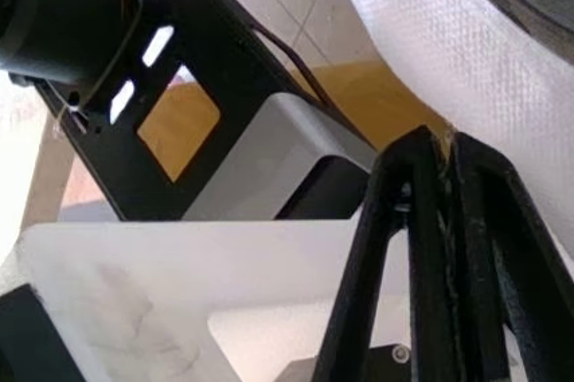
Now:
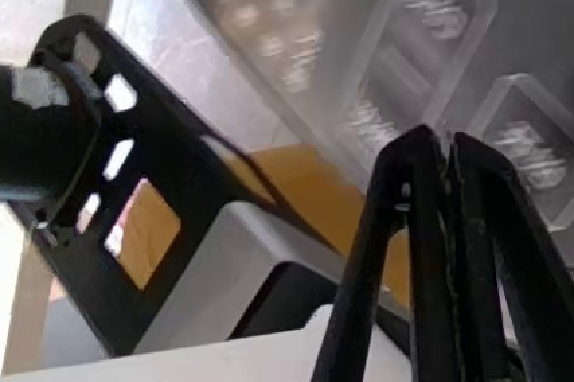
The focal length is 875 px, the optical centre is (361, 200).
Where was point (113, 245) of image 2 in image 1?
[147, 134]
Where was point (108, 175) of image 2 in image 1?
[146, 61]
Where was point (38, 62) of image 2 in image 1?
out of view
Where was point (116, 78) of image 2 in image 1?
out of view
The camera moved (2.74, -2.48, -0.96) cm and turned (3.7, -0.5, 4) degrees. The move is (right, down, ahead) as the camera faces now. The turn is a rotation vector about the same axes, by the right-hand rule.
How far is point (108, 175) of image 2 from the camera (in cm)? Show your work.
In image 1: (146, 61)
Lens distortion: small
With the camera's turn undone = (146, 61) rotated by (-3.7, 0.5, -4) degrees = (149, 133)
Parallax in y = 133 - 175 = -42 px
Pixels from centre = 133 - 200 = -67 px
Depth = (focal length * move down - pixels from centre * move ahead) / parallax = (875 * (-2.48) - (-67) * (-0.96)) / (-42) = (-2170 - 64.32) / (-42) = -2234.32 / (-42) = 53.2 cm
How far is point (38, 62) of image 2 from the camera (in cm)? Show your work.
In image 1: out of view, so can't triangulate
Estimated depth: about 56.9 cm
